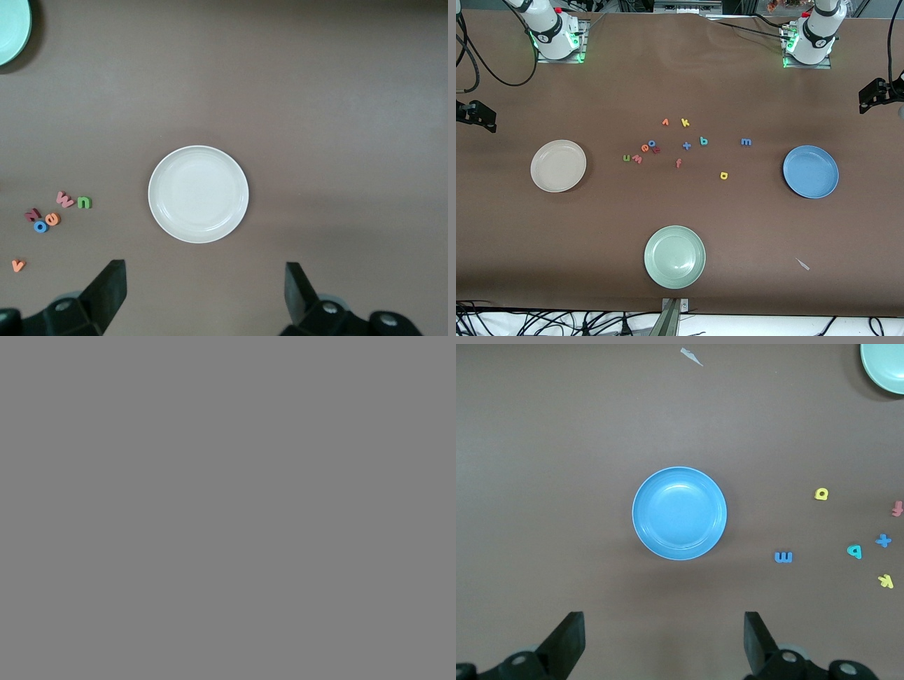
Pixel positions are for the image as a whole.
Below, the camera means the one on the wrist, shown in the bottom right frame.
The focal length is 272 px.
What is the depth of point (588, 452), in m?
0.58
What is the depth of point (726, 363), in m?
0.55
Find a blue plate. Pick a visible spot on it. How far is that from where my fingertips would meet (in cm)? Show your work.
Where the fingertips would meet: pixel (665, 617), depth ~ 16.4 cm
Blue plate: pixel (679, 513), depth ~ 58.5 cm
Ahead = object depth - fingertip depth = 58.5 - 16.4 = 42.1 cm
Right of the fingertips ~ 0.5 cm
Down from the fingertips ~ -6.5 cm
Straight-line distance = sqrt(ahead**2 + right**2 + down**2) = sqrt(42.1**2 + 0.5**2 + (-6.5)**2) = 42.6 cm
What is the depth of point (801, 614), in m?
0.62
